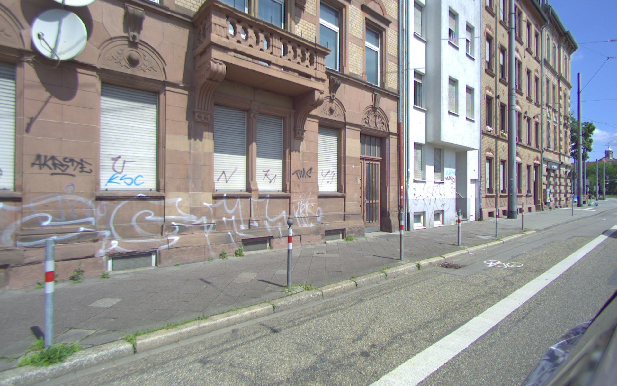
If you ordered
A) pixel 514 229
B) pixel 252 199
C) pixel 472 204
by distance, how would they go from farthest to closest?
pixel 472 204 > pixel 514 229 > pixel 252 199

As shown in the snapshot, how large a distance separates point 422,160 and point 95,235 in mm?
11472

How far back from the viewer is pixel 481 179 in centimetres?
1669

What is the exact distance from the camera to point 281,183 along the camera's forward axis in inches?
334

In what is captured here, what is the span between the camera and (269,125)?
825 cm

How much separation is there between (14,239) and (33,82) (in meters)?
2.36

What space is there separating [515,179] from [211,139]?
21.1m

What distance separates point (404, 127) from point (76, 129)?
10130mm

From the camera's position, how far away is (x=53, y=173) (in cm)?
515

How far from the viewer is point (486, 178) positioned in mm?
17205

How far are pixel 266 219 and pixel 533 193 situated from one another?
882 inches

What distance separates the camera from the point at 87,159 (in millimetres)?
5453

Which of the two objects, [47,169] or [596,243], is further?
[596,243]

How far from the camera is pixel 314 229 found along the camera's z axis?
8727mm

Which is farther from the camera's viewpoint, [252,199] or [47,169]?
[252,199]

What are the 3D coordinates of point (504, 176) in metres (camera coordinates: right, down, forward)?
(12.15, -0.77, 19.40)

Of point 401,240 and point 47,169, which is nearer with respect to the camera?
point 47,169

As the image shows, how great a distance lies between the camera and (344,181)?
9841 mm

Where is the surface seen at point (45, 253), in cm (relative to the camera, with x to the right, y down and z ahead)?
(-405, 96, 498)

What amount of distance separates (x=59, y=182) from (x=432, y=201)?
1233cm

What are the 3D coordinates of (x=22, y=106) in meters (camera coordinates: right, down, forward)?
(-4.38, -1.23, 4.96)

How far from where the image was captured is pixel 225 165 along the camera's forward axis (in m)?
7.44

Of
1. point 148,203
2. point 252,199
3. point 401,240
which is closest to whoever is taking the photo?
point 148,203
